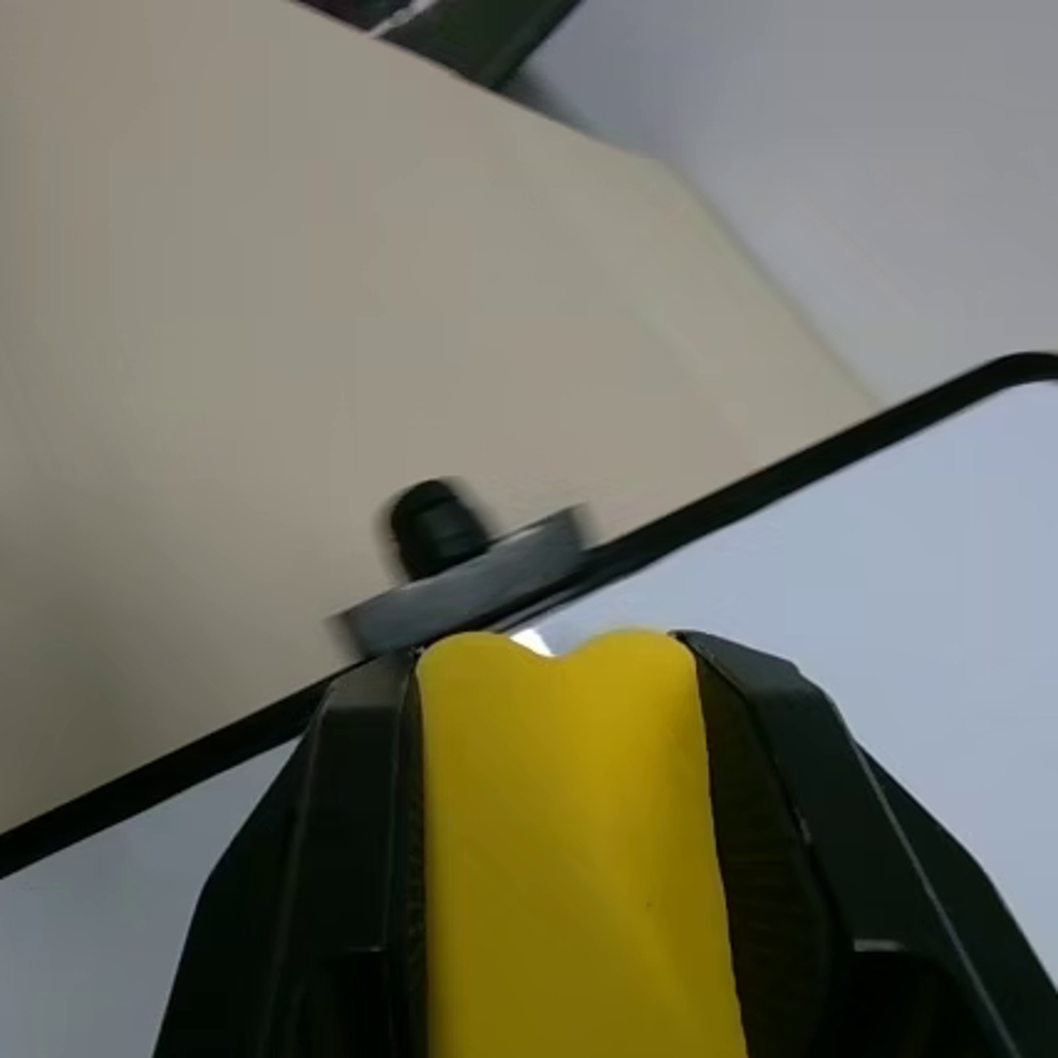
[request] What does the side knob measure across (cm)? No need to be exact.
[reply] 1
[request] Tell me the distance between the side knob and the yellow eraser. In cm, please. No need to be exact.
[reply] 6
